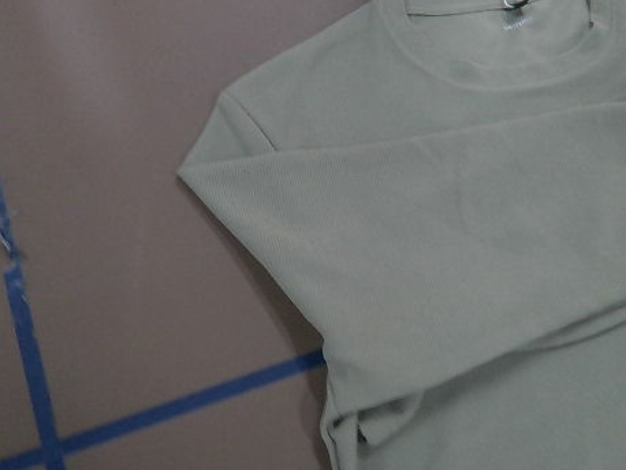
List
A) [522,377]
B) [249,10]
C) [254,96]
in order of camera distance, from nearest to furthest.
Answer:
[522,377], [254,96], [249,10]

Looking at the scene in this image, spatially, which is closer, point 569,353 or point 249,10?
point 569,353

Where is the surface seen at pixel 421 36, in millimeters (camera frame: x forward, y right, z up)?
(486, 83, 151)

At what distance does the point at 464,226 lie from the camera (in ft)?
1.383

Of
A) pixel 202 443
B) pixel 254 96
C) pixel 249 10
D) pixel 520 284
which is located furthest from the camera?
pixel 249 10

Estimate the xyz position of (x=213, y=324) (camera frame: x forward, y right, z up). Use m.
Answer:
(0.381, -0.059, -0.054)

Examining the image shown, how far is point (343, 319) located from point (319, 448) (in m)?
0.078

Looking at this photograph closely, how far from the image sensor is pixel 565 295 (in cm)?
40.6

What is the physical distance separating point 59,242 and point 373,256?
0.193m

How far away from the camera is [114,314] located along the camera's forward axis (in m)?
0.380

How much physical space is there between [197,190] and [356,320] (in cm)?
13.3

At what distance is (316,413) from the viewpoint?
36.6cm

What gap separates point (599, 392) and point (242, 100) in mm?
303

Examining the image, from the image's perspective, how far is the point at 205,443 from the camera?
0.354 metres

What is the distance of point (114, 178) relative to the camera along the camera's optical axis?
417 millimetres

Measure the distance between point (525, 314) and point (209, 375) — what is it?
200 millimetres

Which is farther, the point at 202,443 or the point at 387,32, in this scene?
the point at 387,32

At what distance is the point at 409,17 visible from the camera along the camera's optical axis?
49.4 centimetres

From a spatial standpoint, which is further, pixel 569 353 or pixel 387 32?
pixel 387 32

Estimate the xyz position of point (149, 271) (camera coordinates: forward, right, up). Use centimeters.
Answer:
(39.2, -9.9, -2.2)

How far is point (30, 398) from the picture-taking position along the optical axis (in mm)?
357

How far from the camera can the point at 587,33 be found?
1.651ft

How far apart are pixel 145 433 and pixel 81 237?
0.418ft
